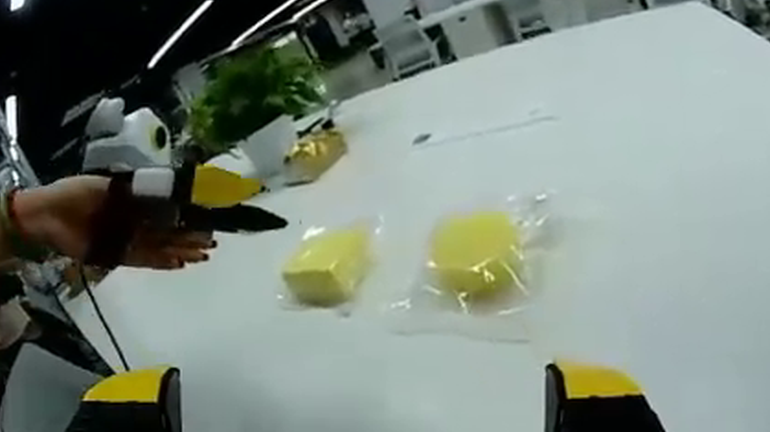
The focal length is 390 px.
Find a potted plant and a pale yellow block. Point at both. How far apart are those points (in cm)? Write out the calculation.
Potted plant: at (254, 96), depth: about 90.1 cm
Pale yellow block: at (475, 245), depth: about 31.4 cm
Offset across the image: about 46.1 cm
Depth offset = 90.1 - 31.4 = 58.7 cm
Total distance = sqrt(offset across the image^2 + depth offset^2) = sqrt(46.1^2 + 58.7^2) = 74.6 cm
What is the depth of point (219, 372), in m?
0.394
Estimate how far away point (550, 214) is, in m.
0.353
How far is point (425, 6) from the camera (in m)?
5.192
